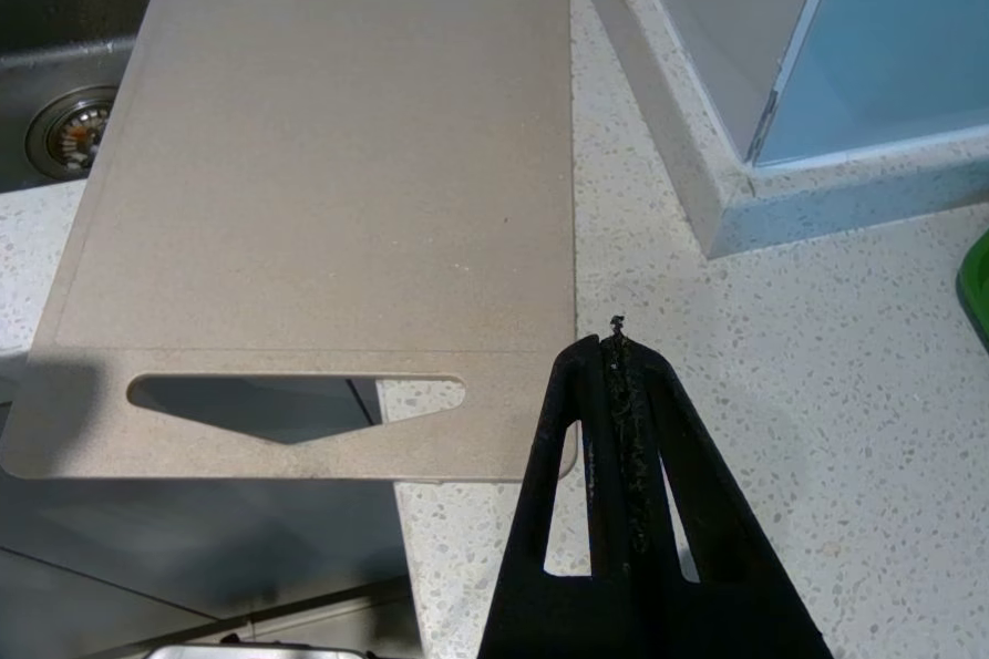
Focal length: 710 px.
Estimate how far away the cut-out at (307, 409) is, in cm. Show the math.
True size ≈ 13.4 cm
Endpoints: (152, 409), (443, 409)
Size in pixels = 443 - 152 = 291 px
Distance = focal length * true size / size in pixels = 710 * 13.4 / 291 = 32.7 cm
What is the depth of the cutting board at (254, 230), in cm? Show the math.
True size ≈ 24.7 cm
Endpoints: (73, 229), (572, 233)
Size in pixels = sqrt((572 - 73)^2 + (233 - 229)^2) = 499 px
Distance = focal length * true size / size in pixels = 710 * 24.7 / 499 = 35.1 cm
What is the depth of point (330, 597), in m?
1.124
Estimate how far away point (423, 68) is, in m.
0.387
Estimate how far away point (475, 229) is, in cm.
34.3
